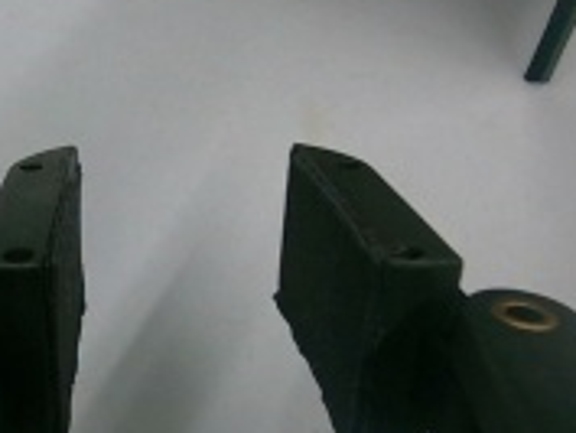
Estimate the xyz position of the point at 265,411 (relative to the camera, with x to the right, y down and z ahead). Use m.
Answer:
(-0.005, 0.035, 0.128)

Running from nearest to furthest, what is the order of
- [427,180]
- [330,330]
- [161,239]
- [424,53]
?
[330,330] < [161,239] < [427,180] < [424,53]

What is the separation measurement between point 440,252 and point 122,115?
0.302ft

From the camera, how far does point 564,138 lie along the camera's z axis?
184mm

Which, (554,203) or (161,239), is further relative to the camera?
(554,203)

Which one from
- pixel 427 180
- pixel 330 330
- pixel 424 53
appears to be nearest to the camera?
pixel 330 330

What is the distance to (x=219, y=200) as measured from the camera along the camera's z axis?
149mm

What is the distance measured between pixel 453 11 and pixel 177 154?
0.294 feet

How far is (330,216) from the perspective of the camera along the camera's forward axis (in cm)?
9.1

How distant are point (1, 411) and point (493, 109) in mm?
143

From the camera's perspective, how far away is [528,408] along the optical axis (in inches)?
2.59

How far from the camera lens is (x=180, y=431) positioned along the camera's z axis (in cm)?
12.2

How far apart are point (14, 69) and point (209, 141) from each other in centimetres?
4.7

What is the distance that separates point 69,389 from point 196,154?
0.076m

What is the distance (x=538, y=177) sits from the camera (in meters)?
0.175

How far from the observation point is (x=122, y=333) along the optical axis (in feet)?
0.419

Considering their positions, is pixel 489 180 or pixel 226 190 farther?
pixel 489 180

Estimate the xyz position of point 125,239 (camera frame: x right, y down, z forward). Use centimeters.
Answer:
(-3.3, 0.5, 13.8)

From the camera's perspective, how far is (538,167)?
177mm

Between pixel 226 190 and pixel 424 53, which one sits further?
pixel 424 53

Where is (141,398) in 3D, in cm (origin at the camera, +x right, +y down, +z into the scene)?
(-2.6, 3.3, 12.3)

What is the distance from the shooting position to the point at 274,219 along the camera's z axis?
0.150 metres

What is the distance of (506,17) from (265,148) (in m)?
0.083
